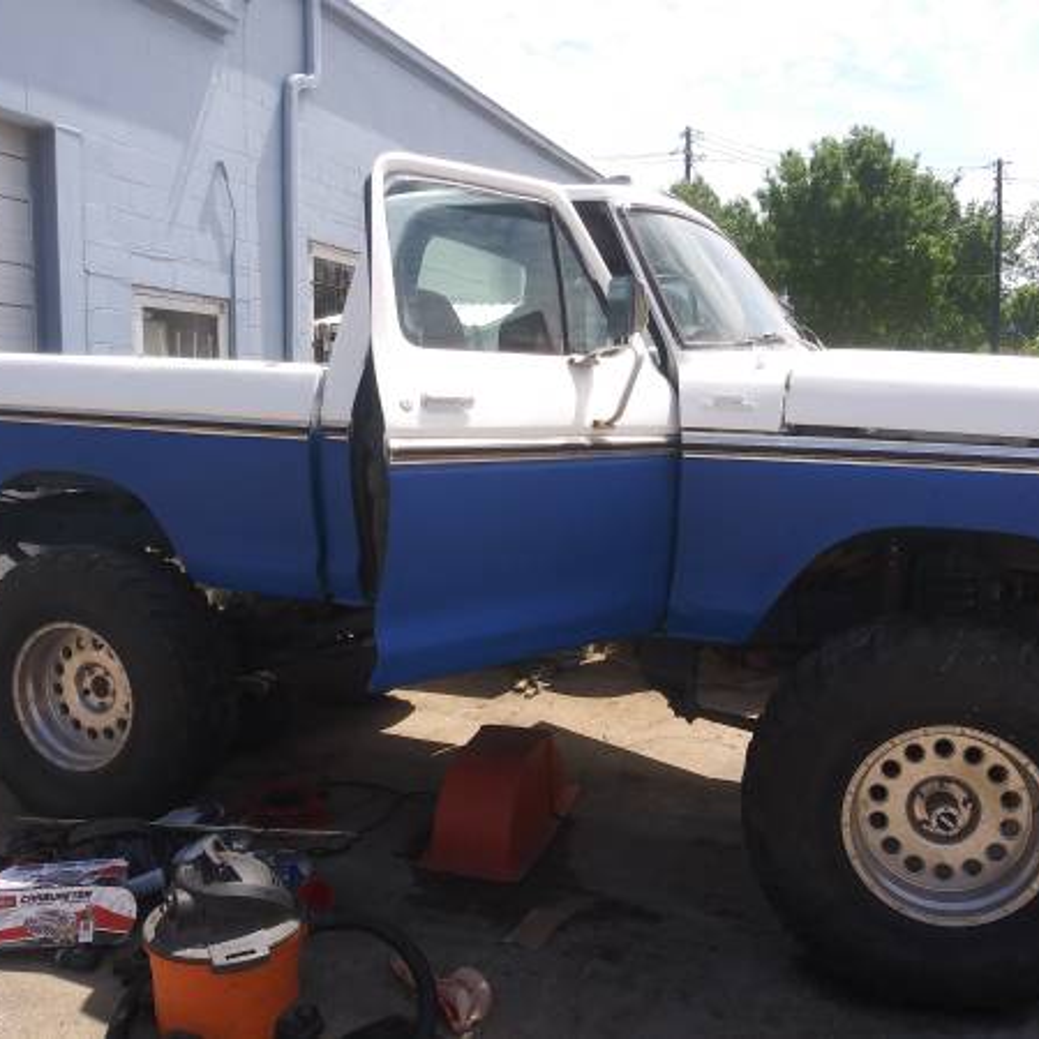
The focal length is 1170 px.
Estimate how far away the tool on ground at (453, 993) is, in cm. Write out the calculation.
Opposite edges: (398, 957), (470, 1038)
Physical span ≈ 28.7 cm
Span in pixels = √((470 − 398)² + (1038 − 957)²) = 108 px
Distance from the camera = focal length × physical span / span in pixels = 1170 × 28.7 / 108 = 310.9 cm
